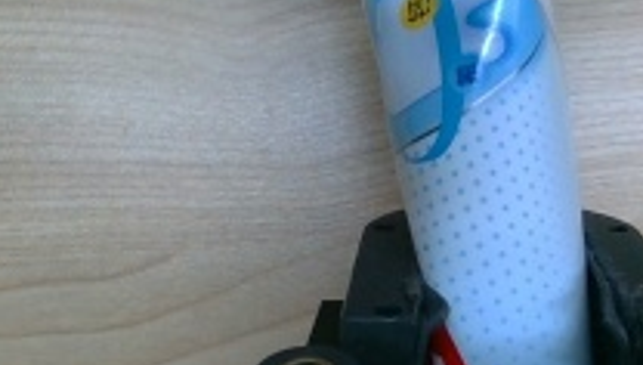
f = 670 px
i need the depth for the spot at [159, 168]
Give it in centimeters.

It's roughly 14.4 cm from the lens.

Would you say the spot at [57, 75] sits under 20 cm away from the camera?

yes

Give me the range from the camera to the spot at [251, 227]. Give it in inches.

5.5 in.

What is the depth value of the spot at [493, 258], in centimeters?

About 7.9 cm from the camera.

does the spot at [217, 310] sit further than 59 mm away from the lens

yes

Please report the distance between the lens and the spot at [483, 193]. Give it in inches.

It's roughly 3.1 in from the lens.

